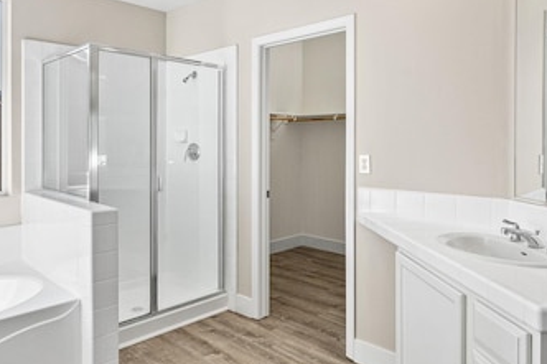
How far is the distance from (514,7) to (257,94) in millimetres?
1639

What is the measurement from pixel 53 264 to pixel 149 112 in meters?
1.19

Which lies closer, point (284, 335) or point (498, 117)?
point (498, 117)

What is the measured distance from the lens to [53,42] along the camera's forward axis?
304 cm

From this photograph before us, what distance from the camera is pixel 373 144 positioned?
274cm

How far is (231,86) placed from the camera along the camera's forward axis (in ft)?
11.2

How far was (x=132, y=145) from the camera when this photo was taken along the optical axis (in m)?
2.91

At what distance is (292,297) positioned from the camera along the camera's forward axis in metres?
3.91

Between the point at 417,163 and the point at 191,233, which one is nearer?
the point at 417,163

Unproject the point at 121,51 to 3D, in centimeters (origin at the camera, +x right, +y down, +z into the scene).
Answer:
(-103, -88, 274)

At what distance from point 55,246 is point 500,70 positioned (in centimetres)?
264

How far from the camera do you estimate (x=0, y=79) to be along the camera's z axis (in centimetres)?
282

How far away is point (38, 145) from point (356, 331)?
254 centimetres

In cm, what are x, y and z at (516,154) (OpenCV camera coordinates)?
(111, -15, 228)

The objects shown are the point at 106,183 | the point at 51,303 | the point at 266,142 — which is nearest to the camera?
the point at 51,303

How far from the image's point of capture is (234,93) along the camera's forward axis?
11.1ft

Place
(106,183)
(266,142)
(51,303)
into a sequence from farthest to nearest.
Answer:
(266,142), (106,183), (51,303)

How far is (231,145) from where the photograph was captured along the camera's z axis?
3467 mm

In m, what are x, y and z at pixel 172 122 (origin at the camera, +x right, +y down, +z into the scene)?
(-0.77, -0.45, 3.15)

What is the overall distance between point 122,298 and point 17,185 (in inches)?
44.2

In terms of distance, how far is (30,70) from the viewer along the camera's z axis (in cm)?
291

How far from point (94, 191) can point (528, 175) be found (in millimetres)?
2317

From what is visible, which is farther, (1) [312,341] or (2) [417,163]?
(1) [312,341]
